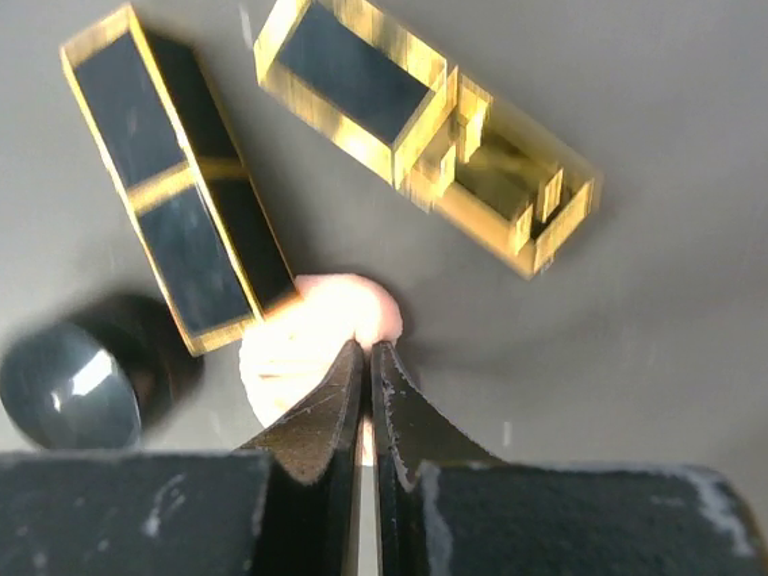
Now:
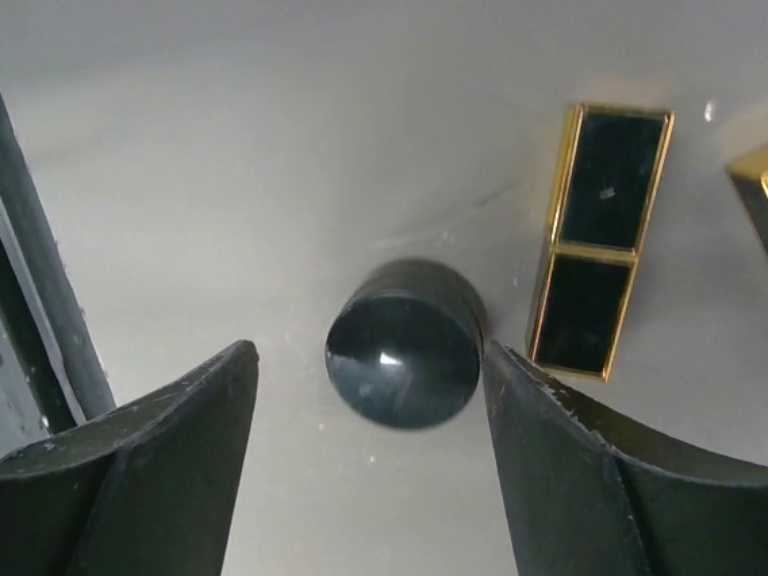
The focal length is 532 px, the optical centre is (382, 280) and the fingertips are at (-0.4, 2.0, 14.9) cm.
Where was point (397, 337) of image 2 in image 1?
[46, 375]
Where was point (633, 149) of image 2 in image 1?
[125, 69]
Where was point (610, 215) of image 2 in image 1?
[148, 141]
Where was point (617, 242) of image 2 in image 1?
[169, 163]
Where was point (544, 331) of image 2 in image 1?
[174, 300]
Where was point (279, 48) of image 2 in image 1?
out of view
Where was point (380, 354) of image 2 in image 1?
[53, 399]
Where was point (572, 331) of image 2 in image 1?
[197, 284]
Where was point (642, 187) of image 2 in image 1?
[155, 97]
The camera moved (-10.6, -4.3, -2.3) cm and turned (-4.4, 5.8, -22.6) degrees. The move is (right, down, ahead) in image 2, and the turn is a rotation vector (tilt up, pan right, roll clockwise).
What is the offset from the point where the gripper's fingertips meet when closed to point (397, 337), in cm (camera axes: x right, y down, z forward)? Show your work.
Same point in image 1: (46, 375)
Lens distortion: small
Corrected for the turn = (46, 375) rotated by (4.4, -5.8, 22.6) degrees = (-37, 183)
Shift in x = -37 − 397 = -434 px
Pixels from centre = -37 − 382 = -419 px
Depth = (focal length × move right − pixels from centre × move ahead) / shift = (532 × (-10.6) − (-419) × (-2.3)) / (-434) = (-5639.2 − 963.7) / (-434) = -6602.9 / (-434) = 15.2 cm
Right of the camera = (x − centre x) × depth / focal length = (397 − 382) × 15.2 / 532 = 0.4 cm
Down from the camera = (y − centre y) × depth / focal length = (337 − 280) × 15.2 / 532 = 1.6 cm
Offset = (right, down, depth) − fingertips = (0.4, 1.6, 15.2) − (-0.4, 2.0, 14.9) = (0.8, -0.4, 0.3) cm
If I closed now, would that point be between the fingertips? yes
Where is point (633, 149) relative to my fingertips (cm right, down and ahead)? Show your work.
Same point in image 1: (125, 69)
Lens distortion: small
Corrected for the turn = (125, 69) rotated by (4.4, -5.8, 22.6) degrees = (165, -93)
Shift in x = 165 − 633 = -468 px
Pixels from centre = 165 − 382 = -217 px
Depth = (focal length × move right − pixels from centre × move ahead) / shift = (532 × (-10.6) − (-217) × (-2.3)) / (-468) = (-5639.2 − 499.1) / (-468) = -6138.3 / (-468) = 13.1 cm
Right of the camera = (x − centre x) × depth / focal length = (633 − 382) × 13.1 / 532 = 6.2 cm
Down from the camera = (y − centre y) × depth / focal length = (149 − 280) × 13.1 / 532 = -3.2 cm
Offset = (right, down, depth) − fingertips = (6.2, -3.2, 13.1) − (-0.4, 2.0, 14.9) = (6.6, -5.2, -1.8) cm
If I closed now, would that point be between the fingertips? no
